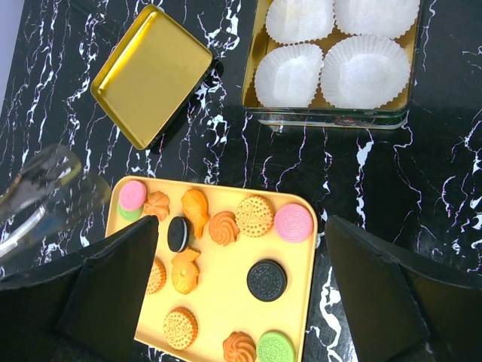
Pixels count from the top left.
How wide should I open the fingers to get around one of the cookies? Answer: 4.6 cm
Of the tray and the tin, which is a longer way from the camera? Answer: the tray
